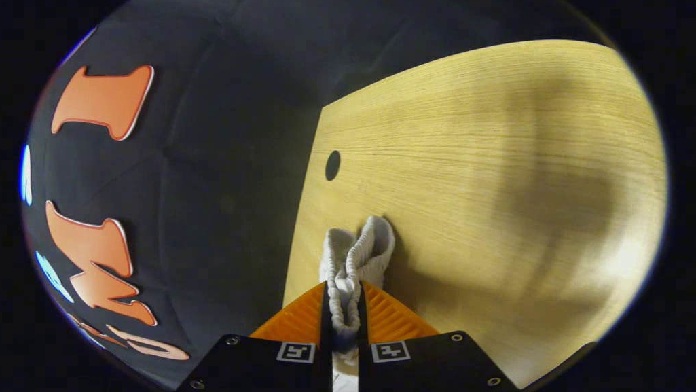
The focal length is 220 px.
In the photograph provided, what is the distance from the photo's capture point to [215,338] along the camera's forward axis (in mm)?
397

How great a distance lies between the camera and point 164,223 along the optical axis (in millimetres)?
317

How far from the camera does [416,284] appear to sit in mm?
141

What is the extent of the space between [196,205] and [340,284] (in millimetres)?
378

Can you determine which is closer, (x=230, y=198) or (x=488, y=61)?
(x=488, y=61)

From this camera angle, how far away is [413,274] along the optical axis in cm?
14.8

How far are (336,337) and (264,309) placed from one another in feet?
1.71

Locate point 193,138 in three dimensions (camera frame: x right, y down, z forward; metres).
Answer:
(-0.296, -0.123, 0.326)

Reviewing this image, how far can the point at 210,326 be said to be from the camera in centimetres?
38.9

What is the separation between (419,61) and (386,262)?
51.2 cm

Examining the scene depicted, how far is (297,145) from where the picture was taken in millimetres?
431

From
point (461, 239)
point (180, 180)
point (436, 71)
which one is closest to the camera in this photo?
point (461, 239)

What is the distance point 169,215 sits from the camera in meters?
0.32

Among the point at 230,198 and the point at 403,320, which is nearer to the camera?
the point at 403,320

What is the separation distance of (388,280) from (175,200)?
410 millimetres

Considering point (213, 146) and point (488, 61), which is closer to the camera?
point (488, 61)

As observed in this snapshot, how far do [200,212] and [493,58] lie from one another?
1.636 feet

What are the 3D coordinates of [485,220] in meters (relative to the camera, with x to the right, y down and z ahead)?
(0.079, 0.016, 0.107)

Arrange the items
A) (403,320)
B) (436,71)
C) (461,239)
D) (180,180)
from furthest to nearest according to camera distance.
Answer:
(180,180)
(436,71)
(461,239)
(403,320)

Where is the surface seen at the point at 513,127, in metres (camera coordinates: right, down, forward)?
(0.096, -0.044, 0.093)

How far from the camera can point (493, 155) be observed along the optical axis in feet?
0.35

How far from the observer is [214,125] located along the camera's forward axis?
0.34 meters

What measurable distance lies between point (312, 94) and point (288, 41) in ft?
0.52
